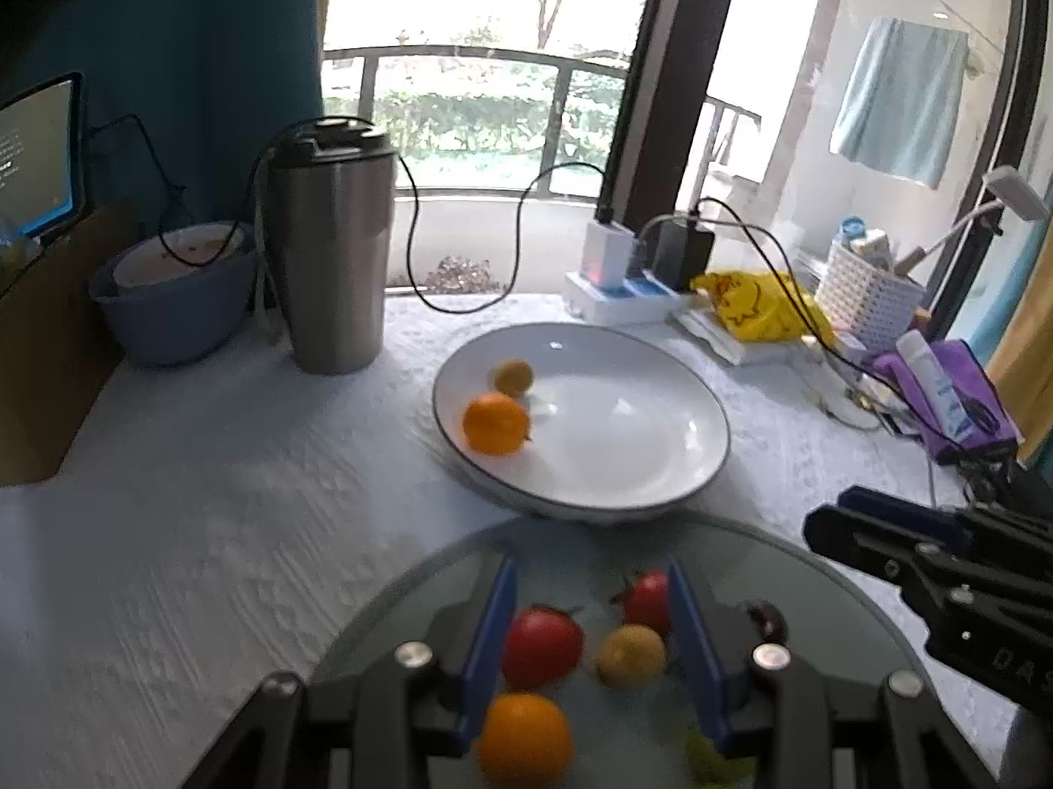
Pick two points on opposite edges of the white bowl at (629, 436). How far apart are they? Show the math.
Actual span: about 17.0 cm
Edges: (431, 396), (731, 448)
Span in the image = sqrt((731 - 431)^2 + (448 - 396)^2) = 304 px
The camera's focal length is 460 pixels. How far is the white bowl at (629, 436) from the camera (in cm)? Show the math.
Distance = focal length * actual span / span in the image = 460 * 17.0 / 304 = 25.7 cm
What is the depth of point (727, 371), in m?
0.378
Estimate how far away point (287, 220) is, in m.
0.199
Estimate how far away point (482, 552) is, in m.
0.207
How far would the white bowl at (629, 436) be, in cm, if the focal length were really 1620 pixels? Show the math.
Distance = focal length * actual span / span in the image = 1620 * 17.0 / 304 = 90.6 cm
